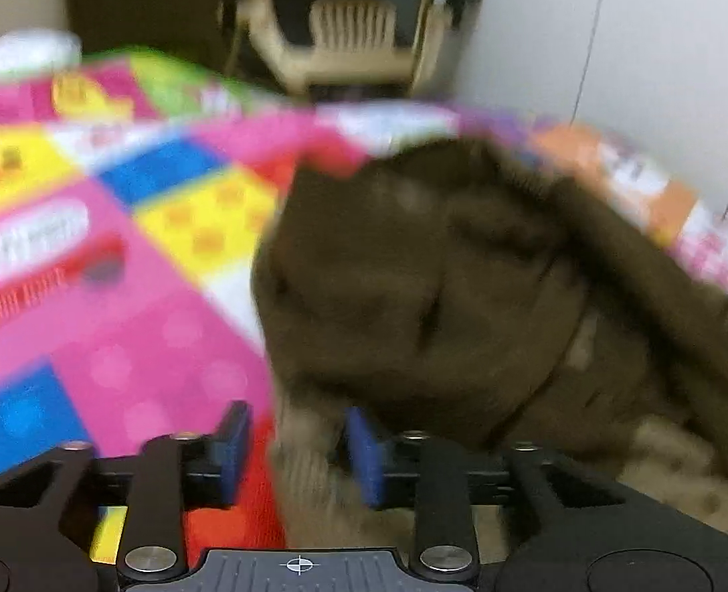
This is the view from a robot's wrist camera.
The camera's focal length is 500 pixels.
From this vantage point, how far off is pixel (115, 337)? I need it in centimeters.
Answer:
23.8 centimeters, roughly.
30 centimeters: is pixel (685, 171) farther than that from the camera? (yes/no)
Answer:
yes
Could you figure out which of pixel (466, 10) and pixel (604, 116) is farther away?
Answer:
I think pixel (466, 10).
What distance is pixel (81, 255) from the camera at? I need it in centimeters.
Answer:
About 28.2 centimeters.
How far away from the viewer does pixel (435, 568) sit? I need it in centimeters.
Answer:
Pixel (435, 568) sits about 6.0 centimeters away.
How far away does pixel (21, 355) sit from the point where this was shot? I need it in centimeters.
Answer:
The camera is 21.7 centimeters from pixel (21, 355).
Estimate the real-world distance between pixel (21, 355) and pixel (685, 171). I need it in centimeters.
Answer:
Looks like 90.2 centimeters.
